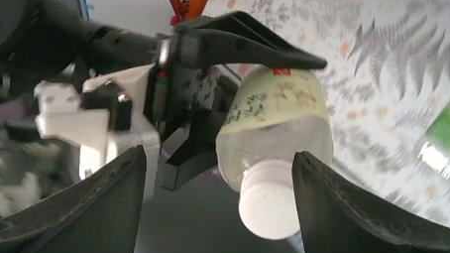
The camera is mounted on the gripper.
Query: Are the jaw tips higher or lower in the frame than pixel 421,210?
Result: Higher
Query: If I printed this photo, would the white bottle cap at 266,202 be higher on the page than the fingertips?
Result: No
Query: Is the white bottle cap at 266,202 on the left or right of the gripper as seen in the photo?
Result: Right
